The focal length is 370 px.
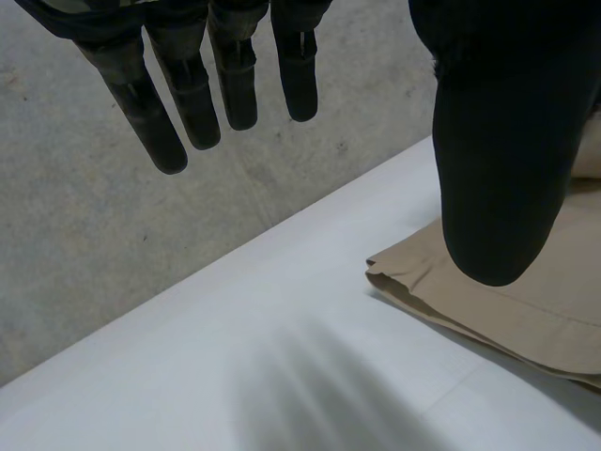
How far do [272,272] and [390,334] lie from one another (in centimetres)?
23.8

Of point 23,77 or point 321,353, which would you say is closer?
point 321,353

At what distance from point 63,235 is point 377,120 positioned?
2.080ft

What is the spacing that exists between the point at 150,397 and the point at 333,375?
210mm

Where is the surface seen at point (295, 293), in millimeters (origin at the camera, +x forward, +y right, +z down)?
(480, -8, 84)

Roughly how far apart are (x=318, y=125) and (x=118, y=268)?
0.460 m

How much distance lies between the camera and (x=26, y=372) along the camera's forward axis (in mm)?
609

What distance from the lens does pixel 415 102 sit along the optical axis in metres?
0.814

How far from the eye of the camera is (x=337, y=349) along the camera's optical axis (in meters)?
0.361

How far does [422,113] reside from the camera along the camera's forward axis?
82.4cm

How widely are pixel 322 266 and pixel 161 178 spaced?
337mm

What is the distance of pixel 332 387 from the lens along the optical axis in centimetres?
31.8

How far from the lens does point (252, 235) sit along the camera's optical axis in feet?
2.352

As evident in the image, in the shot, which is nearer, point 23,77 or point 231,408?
point 231,408

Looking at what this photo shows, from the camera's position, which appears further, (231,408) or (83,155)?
(83,155)

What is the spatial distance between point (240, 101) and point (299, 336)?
0.966 ft

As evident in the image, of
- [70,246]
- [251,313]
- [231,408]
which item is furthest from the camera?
[70,246]

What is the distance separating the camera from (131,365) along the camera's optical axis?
47.1 cm

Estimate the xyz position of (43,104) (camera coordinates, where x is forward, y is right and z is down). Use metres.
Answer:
(0.571, -0.403, -0.194)

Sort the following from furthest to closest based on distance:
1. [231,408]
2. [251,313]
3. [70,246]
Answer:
[70,246]
[251,313]
[231,408]

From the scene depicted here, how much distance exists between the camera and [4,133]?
0.558 meters

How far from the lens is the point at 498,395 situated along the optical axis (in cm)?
26.7

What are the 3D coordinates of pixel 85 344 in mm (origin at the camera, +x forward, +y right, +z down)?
(592, -349, 188)
